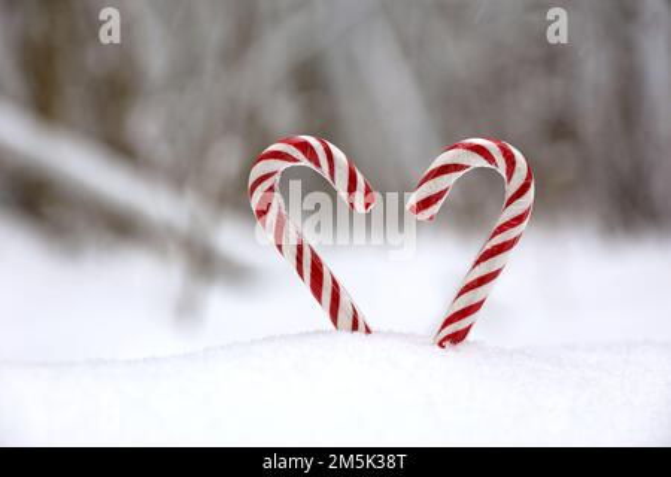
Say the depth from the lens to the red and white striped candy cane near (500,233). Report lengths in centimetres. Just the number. 60
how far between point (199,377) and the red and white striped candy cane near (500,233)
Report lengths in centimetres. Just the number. 14
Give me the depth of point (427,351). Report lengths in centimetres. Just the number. 59
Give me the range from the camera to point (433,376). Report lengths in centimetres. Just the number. 57
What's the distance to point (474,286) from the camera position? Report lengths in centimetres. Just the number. 61
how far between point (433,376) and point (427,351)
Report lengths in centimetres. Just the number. 2
